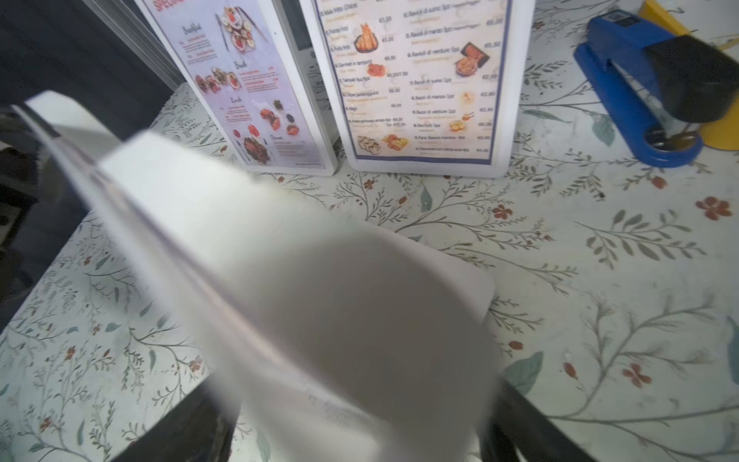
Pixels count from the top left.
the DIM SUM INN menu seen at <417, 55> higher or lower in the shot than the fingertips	Higher.
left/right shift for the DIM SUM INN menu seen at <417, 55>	45 mm right.
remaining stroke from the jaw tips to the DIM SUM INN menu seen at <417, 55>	180 mm.
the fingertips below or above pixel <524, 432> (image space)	Above.
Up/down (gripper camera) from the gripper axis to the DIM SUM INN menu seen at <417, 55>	Up.
